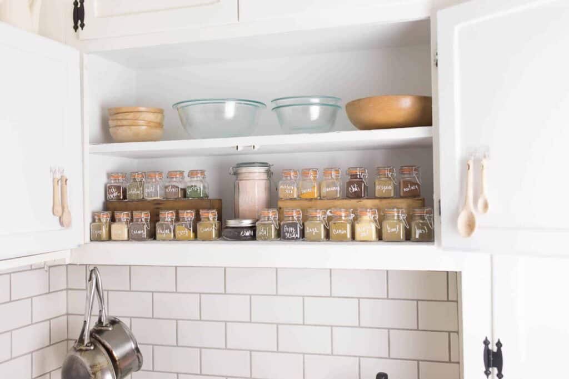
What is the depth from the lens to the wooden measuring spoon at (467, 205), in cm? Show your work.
Edges: (467, 159), (467, 237)
Physical size across the view: about 18.6 cm
Size in the image = 237 - 159 = 78 px
Focal length: about 510 px
Depth = focal length * physical size / size in the image = 510 * 18.6 / 78 = 121.6 cm
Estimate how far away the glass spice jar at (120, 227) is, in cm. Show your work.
Edges: (121, 210), (119, 240)
Physical size across the view: about 9.4 cm
Size in the image = sqrt((121 - 119)^2 + (240 - 210)^2) = 30 px
Depth = focal length * physical size / size in the image = 510 * 9.4 / 30 = 159.8 cm
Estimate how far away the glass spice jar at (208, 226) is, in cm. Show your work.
Edges: (208, 209), (208, 240)
Physical size across the view: about 9.5 cm
Size in the image = 240 - 209 = 31 px
Depth = focal length * physical size / size in the image = 510 * 9.5 / 31 = 156.3 cm
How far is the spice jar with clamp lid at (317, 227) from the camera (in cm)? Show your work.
Edges: (316, 209), (316, 241)
Physical size across the view: about 9.2 cm
Size in the image = 241 - 209 = 32 px
Depth = focal length * physical size / size in the image = 510 * 9.2 / 32 = 146.6 cm
